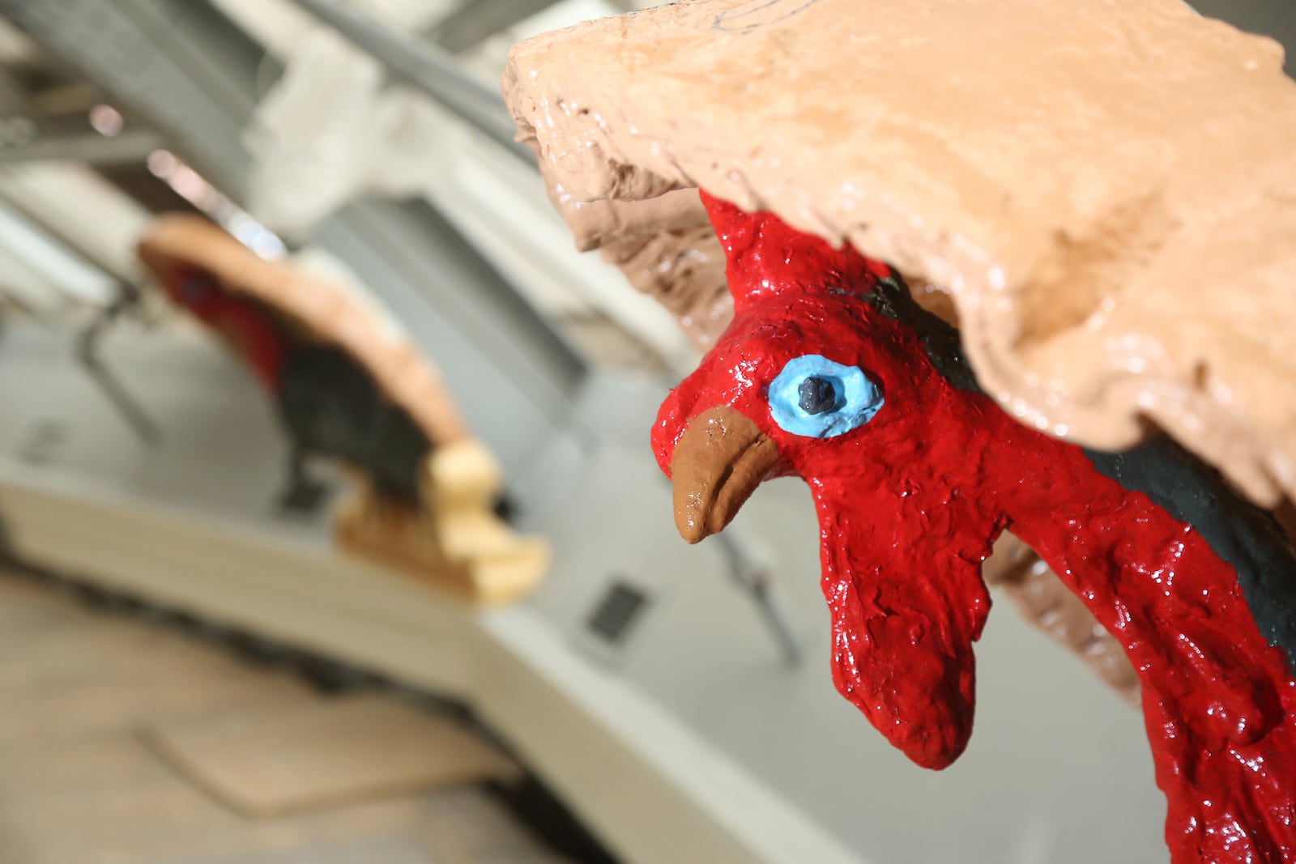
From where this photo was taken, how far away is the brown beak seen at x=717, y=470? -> Depth: 353 millimeters.
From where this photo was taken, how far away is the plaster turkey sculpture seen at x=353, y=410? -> Depth: 1000 millimeters.
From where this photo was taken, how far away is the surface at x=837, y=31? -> Depth: 345 millimeters.
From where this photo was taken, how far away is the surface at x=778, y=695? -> Depth: 738 millimeters.
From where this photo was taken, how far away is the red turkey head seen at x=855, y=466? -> Depth: 369 millimeters.
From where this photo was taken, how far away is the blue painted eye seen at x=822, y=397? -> Depth: 356 millimeters.
